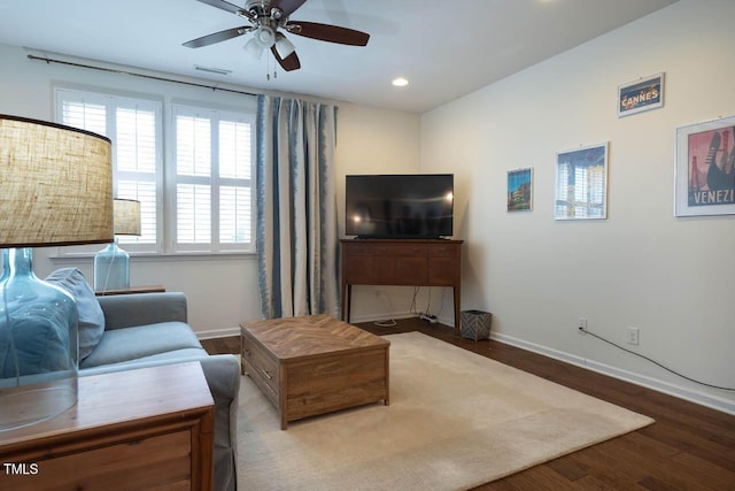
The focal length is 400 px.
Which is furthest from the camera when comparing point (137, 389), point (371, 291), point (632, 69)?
point (371, 291)

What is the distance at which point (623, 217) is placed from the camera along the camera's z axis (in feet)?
9.86

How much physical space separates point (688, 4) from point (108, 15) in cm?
394

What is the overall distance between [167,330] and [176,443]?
165cm

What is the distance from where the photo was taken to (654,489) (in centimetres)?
170

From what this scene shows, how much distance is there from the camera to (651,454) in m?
1.96

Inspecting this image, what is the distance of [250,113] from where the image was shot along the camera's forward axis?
4340 mm

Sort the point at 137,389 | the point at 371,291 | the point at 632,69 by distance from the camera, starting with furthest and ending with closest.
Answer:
the point at 371,291 > the point at 632,69 > the point at 137,389

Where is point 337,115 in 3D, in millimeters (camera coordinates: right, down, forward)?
(-361, -1538, 4758)

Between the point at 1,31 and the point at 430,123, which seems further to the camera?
the point at 430,123

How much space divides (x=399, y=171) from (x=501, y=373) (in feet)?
9.57

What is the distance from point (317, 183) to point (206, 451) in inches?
146

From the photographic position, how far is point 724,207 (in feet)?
8.03

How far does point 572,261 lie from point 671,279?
0.75 meters

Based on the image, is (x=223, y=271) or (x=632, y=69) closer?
(x=632, y=69)

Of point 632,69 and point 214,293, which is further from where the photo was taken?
point 214,293

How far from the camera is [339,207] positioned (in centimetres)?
484

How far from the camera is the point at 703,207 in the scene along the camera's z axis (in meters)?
2.55

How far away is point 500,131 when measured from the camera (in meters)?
4.11

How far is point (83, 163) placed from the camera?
96 centimetres

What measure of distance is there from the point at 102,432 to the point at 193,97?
12.7 ft

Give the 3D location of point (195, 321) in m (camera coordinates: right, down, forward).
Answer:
(-1.76, 0.78, 4.11)

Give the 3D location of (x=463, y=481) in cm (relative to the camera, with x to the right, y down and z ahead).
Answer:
(41, 101, 173)
